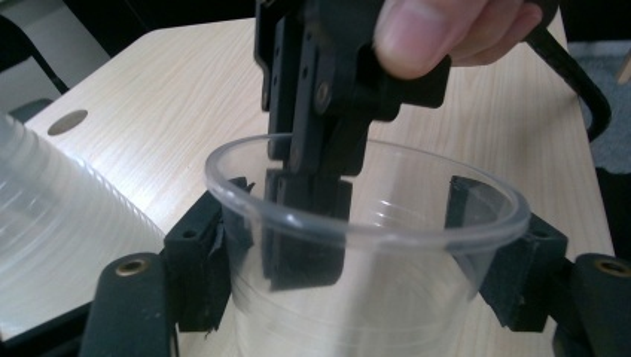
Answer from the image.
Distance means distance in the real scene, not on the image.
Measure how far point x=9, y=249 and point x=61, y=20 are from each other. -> It's about 171.6cm.
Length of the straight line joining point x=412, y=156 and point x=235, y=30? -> Approximately 42.4cm.
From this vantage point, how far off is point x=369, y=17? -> About 8.1cm from the camera.
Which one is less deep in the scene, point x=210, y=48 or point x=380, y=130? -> Closer: point x=380, y=130
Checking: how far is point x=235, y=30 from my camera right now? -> 46.2cm or so.
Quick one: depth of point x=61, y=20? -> About 134.9cm from the camera.
